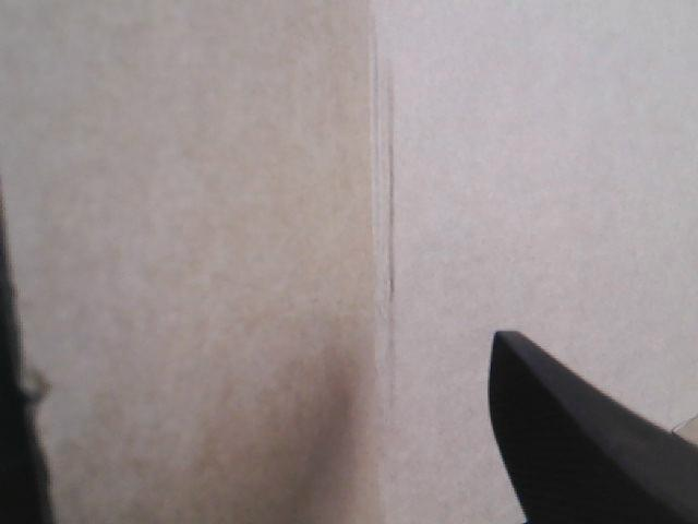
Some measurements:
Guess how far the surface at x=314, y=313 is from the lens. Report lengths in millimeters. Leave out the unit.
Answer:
126
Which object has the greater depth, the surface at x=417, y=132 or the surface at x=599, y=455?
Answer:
surface at x=417, y=132
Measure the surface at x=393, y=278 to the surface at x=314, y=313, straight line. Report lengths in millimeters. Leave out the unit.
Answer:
26
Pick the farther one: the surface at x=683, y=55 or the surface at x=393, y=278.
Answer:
surface at x=683, y=55
